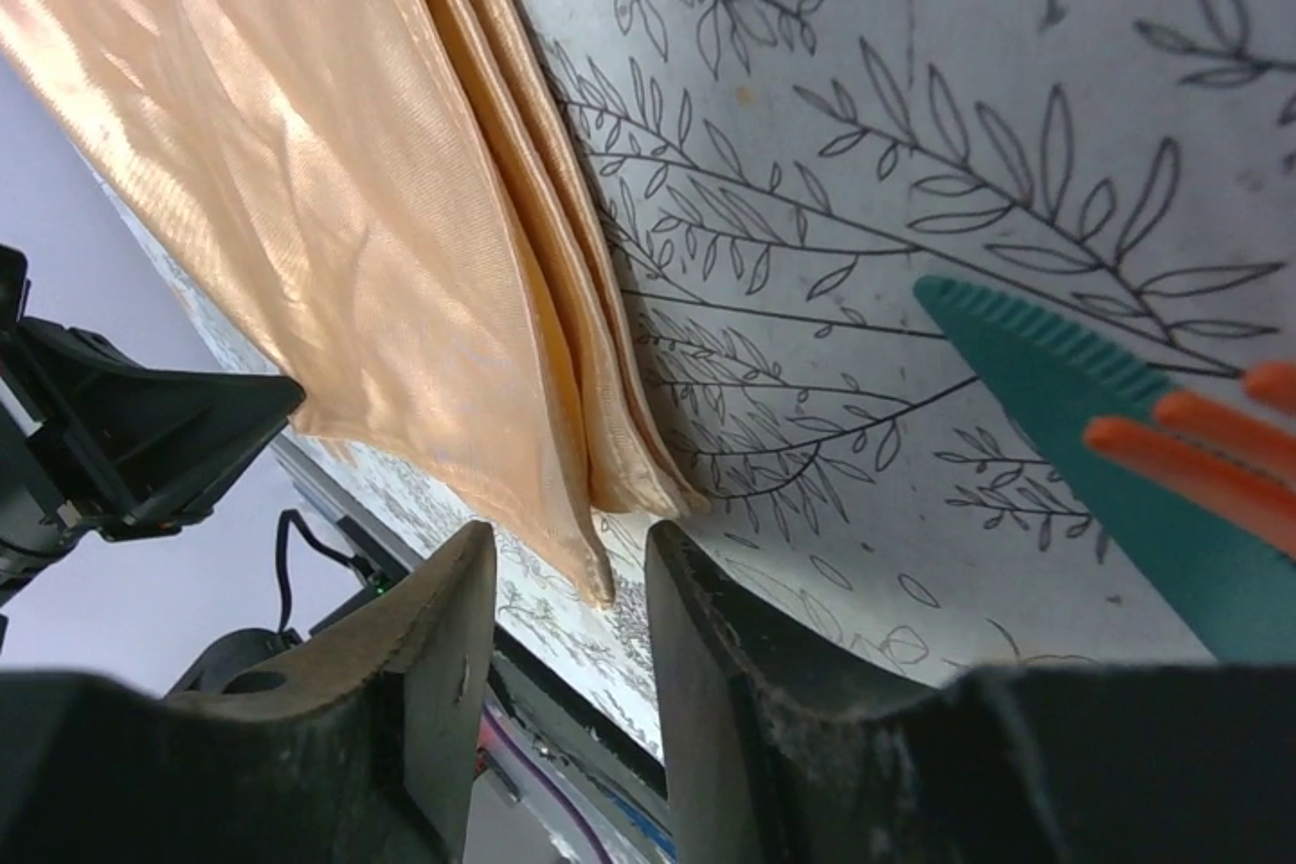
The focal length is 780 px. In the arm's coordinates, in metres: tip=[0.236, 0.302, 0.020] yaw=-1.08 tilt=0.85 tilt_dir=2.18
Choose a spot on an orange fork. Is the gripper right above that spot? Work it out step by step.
Orange fork: pixel (1253, 499)
Where the gripper would land: (599, 513)
Error right in the picture ≈ 0.065 m
Error up in the picture ≈ 0.084 m
Picture right, in the arm's axes = (cos(yaw), sin(yaw)) = (cos(-1.08), sin(-1.08)) = (0.471, -0.882)
Picture up, in the arm's axes = (-sin(yaw), cos(yaw)) = (0.882, 0.471)
Move = error right · picture right + error up · picture up = 0.065 · (0.471, -0.882) + 0.084 · (0.882, 0.471) = (0.105, -0.018) m
Goal = tip + move = (0.236, 0.302) + (0.105, -0.018) = (0.341, 0.284) m
Length of the move = √(0.105² + (-0.018)²) = 0.107 m
Lined up (within 0.02 m)? 0.107 ≥ 0.02, so no
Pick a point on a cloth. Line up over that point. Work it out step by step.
Cloth: pixel (326, 139)
Where the gripper would land: (599, 513)
Error right in the picture ≈ -0.084 m
Error up in the picture ≈ 0.039 m
Picture right, in the arm's axes = (cos(yaw), sin(yaw)) = (cos(-1.08), sin(-1.08)) = (0.471, -0.882)
Picture up, in the arm's axes = (-sin(yaw), cos(yaw)) = (0.882, 0.471)
Move = error right · picture right + error up · picture up = -0.084 · (0.471, -0.882) + 0.039 · (0.882, 0.471) = (-0.005, 0.092) m
Goal = tip + move = (0.236, 0.302) + (-0.005, 0.092) = (0.231, 0.394) m
Length of the move = √((-0.005)² + 0.092²) = 0.092 m
Lined up before moving (within 0.02 m)? 0.092 ≥ 0.02, so no
